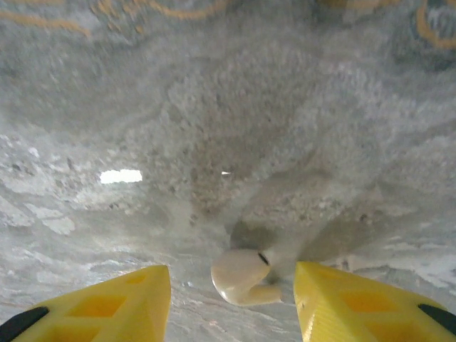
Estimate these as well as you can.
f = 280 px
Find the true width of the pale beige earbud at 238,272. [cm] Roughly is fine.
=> About 2cm, judging by the image.
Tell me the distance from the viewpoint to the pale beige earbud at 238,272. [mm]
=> 88mm or so.
